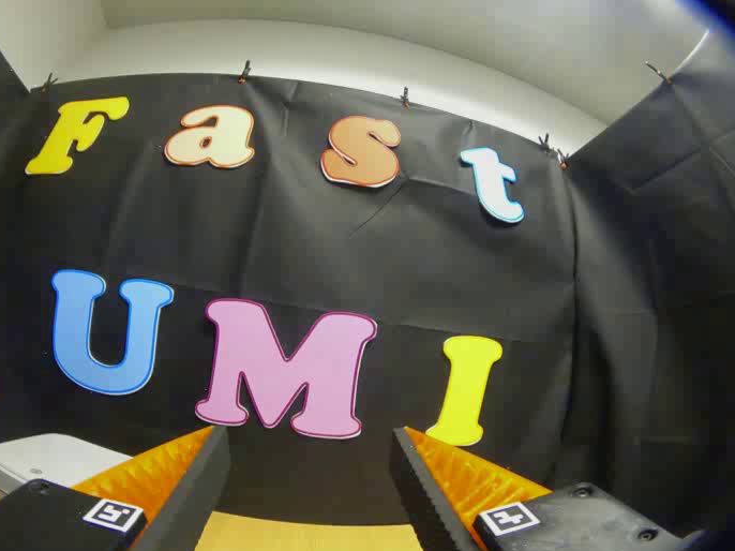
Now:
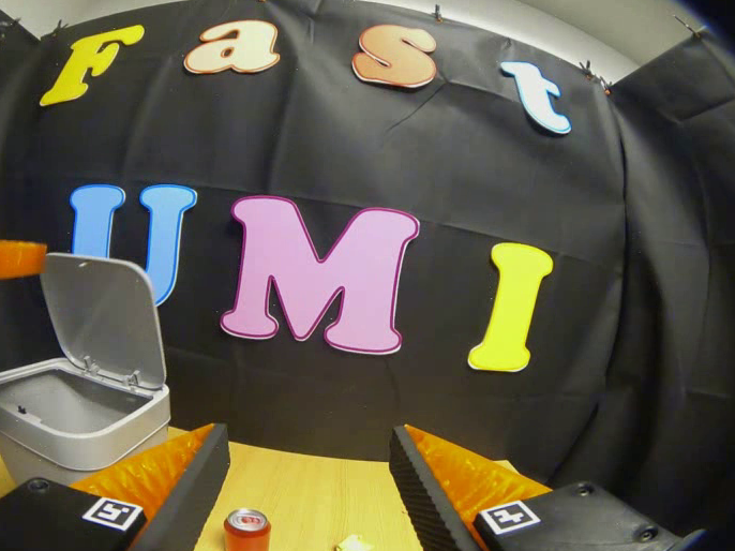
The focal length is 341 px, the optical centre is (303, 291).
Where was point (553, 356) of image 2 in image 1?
[505, 428]
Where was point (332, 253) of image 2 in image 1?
[297, 353]
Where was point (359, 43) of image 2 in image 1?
[328, 138]
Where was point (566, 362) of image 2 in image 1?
[518, 432]
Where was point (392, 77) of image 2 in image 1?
[357, 177]
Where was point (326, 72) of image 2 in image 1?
[296, 171]
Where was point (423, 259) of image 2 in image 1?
[381, 356]
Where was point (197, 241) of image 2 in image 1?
[173, 336]
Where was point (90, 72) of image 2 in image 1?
[75, 145]
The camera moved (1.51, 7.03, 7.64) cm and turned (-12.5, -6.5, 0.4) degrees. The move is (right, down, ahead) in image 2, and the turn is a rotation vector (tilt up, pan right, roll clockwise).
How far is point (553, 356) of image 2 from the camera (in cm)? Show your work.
Match in image 1: (505, 428)
Lens distortion: too large to triangulate
Estimated depth ≈ 64.7 cm
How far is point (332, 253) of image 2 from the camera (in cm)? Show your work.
Match in image 1: (297, 353)
Lens distortion: too large to triangulate
Estimated depth ≈ 65.6 cm
